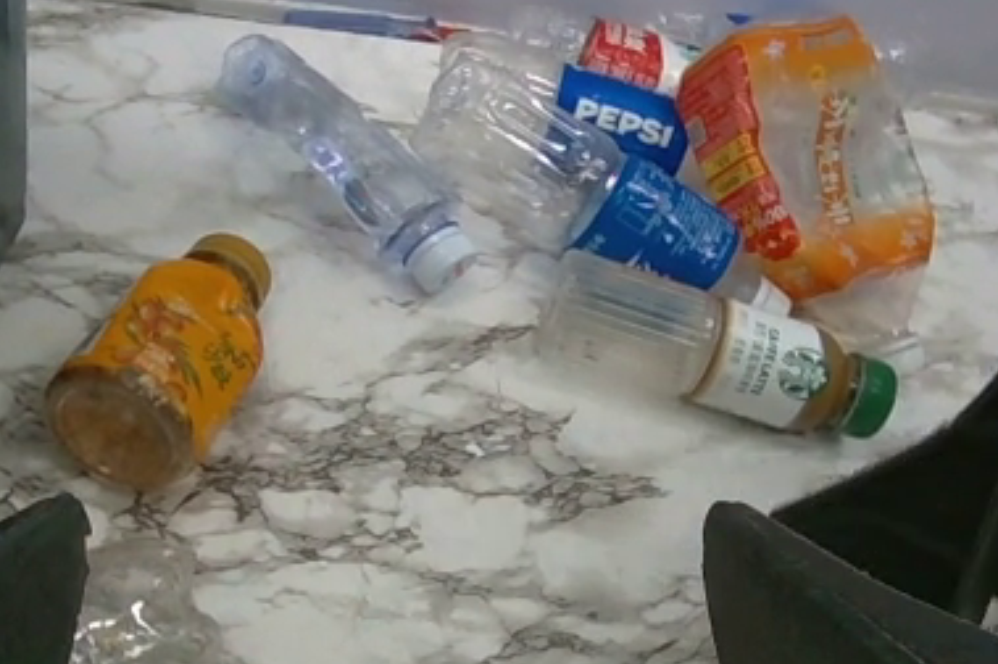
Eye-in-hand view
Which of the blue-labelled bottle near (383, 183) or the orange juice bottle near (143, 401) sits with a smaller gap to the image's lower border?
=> the orange juice bottle
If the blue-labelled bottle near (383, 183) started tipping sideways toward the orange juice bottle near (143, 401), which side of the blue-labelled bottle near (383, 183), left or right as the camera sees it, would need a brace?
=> left
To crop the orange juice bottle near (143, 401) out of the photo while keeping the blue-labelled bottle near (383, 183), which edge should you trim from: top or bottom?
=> bottom
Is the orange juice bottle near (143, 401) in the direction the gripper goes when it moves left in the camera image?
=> yes
